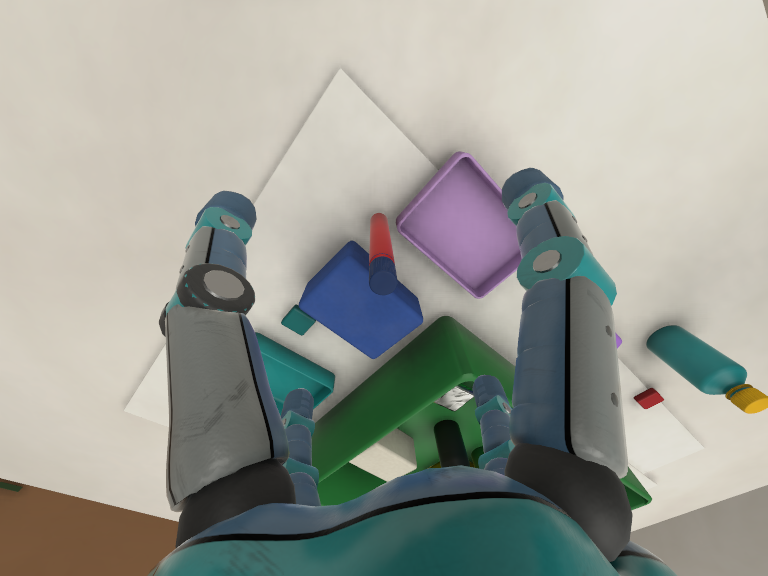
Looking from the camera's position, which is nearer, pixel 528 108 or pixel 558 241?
pixel 558 241

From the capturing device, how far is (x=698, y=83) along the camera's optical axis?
23.6cm

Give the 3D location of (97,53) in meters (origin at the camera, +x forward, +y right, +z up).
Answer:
(0.212, -0.223, 0.183)

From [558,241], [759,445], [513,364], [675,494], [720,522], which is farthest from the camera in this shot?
[720,522]

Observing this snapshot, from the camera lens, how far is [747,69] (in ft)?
0.763

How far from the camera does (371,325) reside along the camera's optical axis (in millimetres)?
286

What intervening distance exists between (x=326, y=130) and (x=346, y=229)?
90 millimetres

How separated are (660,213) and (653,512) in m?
0.851

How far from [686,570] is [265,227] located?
2276 mm

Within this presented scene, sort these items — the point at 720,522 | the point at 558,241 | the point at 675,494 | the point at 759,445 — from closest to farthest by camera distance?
the point at 558,241, the point at 759,445, the point at 675,494, the point at 720,522

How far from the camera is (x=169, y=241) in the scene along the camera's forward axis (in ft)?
0.952

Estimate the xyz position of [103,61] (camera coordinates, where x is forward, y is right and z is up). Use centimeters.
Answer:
(21.5, -22.1, 17.8)

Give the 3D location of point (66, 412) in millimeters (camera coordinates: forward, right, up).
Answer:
(421, -490, -192)

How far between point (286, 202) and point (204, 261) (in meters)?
0.225

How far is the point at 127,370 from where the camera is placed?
1.251 feet

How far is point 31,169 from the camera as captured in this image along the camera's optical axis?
251 mm

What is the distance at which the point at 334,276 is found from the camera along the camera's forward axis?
25.6 cm

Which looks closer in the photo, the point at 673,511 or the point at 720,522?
the point at 673,511

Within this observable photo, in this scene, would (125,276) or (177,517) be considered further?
(177,517)

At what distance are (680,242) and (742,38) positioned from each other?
0.598 feet

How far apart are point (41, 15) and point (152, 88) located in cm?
7.5

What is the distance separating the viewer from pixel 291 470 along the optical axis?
10.2 centimetres

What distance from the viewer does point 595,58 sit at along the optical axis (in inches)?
8.86
